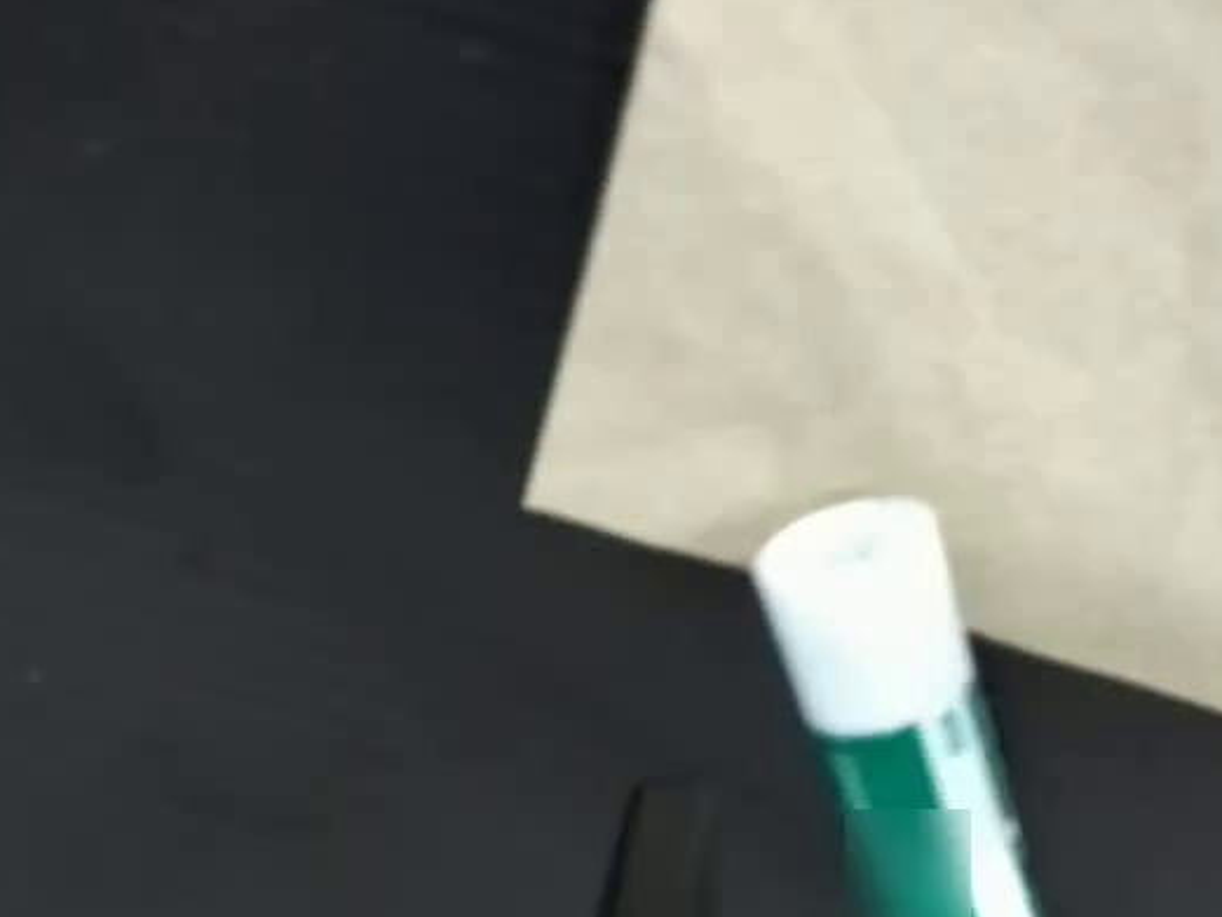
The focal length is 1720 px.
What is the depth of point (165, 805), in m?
0.196
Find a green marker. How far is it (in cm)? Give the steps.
Position in the image: (850, 571)
Edge pixels: (869, 902), (1018, 861)
Size in pixels = sqrt((1018 - 869)^2 + (902 - 861)^2) = 155 px
True size: about 1.6 cm
Distance = focal length * true size / size in pixels = 1720 * 1.6 / 155 = 17.8 cm
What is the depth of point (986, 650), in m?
0.190
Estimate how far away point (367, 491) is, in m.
0.178
